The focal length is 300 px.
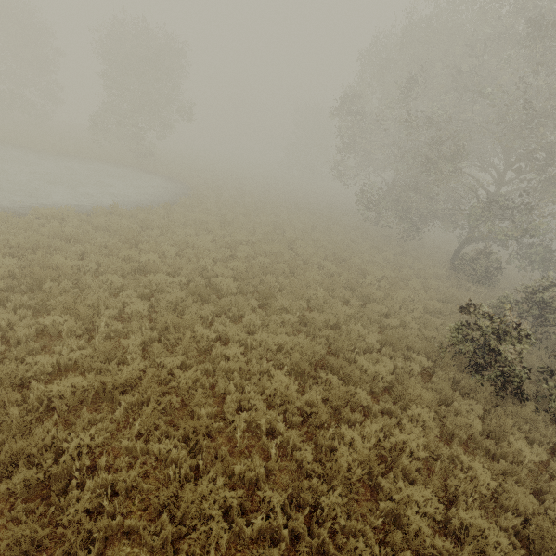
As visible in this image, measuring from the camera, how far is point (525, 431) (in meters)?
7.22

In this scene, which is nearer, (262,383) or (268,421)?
(268,421)

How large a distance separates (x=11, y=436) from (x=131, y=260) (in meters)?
6.28

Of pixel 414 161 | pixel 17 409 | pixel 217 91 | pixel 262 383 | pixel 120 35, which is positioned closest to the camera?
pixel 17 409

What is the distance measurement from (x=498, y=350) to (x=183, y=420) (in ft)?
24.9

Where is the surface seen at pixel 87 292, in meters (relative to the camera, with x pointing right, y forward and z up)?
(-4.99, 7.82, -0.38)

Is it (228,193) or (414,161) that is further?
(228,193)

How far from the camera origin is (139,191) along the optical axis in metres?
19.9

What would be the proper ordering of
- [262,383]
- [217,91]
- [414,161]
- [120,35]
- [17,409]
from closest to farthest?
1. [17,409]
2. [262,383]
3. [414,161]
4. [120,35]
5. [217,91]

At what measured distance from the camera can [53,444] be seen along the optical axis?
414 cm

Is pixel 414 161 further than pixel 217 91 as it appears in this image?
No

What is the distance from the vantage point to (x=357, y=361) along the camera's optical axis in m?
8.01

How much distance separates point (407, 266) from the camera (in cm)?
1771

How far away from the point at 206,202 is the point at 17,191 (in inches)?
372

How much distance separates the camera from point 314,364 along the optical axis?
7.71m

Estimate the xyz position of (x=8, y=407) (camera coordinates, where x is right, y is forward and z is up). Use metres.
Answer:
(-4.02, 4.49, -1.94)

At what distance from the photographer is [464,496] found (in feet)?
17.5

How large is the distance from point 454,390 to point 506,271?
20.5 metres

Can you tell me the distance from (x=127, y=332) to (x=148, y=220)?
747 cm

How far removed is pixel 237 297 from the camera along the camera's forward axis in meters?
9.19

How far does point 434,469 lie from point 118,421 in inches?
237

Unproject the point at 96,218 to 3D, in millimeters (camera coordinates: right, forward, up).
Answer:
(-7251, 11871, 2396)
